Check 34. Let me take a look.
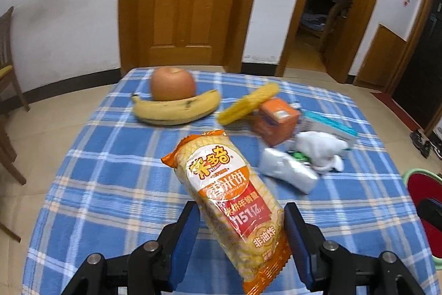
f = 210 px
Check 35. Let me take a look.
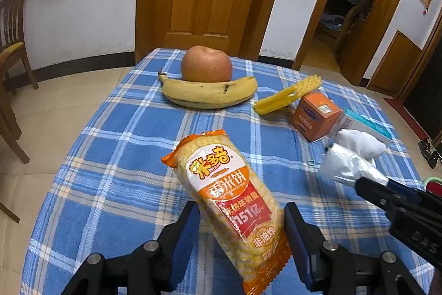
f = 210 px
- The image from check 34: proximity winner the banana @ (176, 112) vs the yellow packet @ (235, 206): The yellow packet
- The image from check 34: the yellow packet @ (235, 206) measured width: 41 mm
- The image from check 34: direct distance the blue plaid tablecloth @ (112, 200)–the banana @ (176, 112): 142 mm
